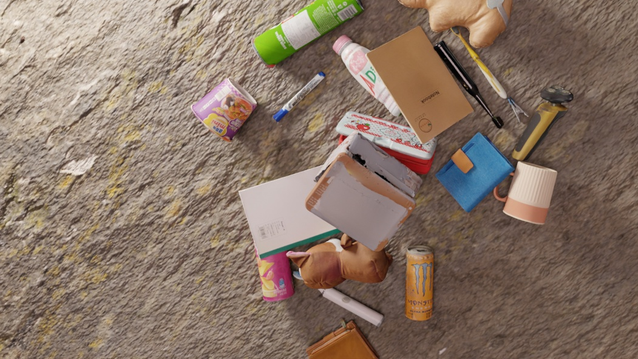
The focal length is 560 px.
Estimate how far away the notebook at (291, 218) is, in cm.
116.9
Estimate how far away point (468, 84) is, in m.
1.113
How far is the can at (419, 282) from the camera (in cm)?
116.5
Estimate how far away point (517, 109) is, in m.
1.104
